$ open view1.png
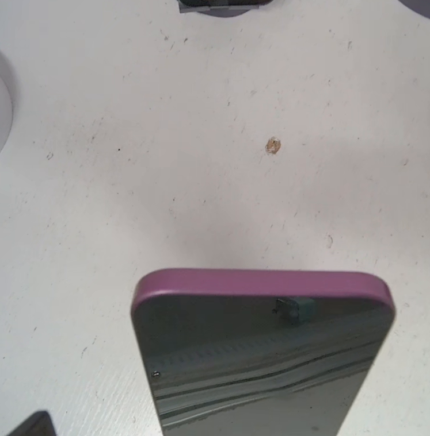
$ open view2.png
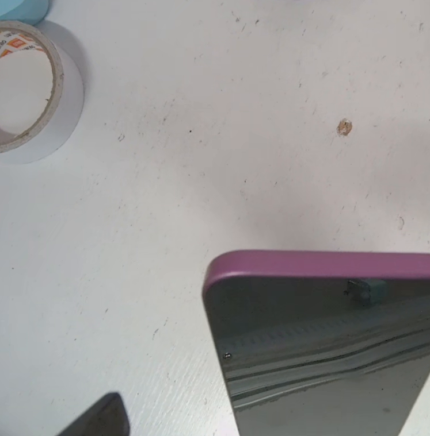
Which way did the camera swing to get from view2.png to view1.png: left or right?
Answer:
Right
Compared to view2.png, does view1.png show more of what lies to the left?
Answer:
No
